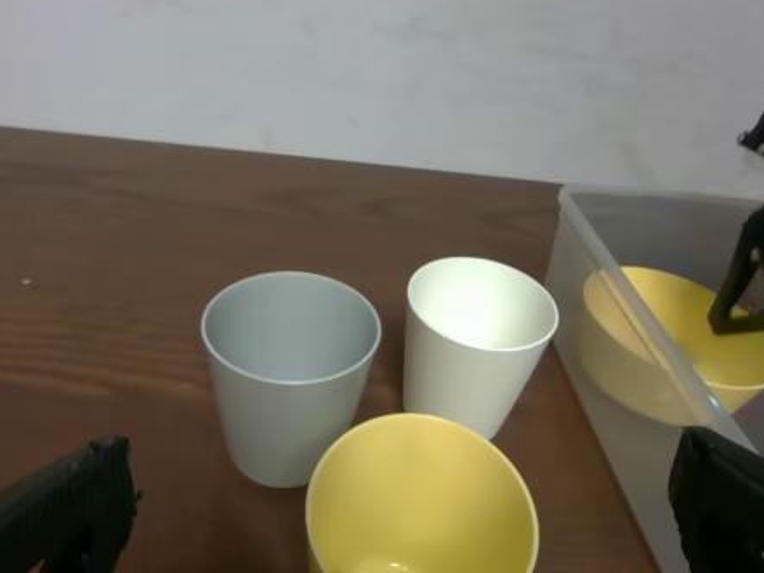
Viewed upside down, would the white cup @ (481, 315) look higher in the photo than the yellow cup @ (419, 504)? -> No
If fog creeps into the image from the top edge, which of the yellow cup @ (419, 504) or the white cup @ (481, 315) is swallowed first? -> The white cup
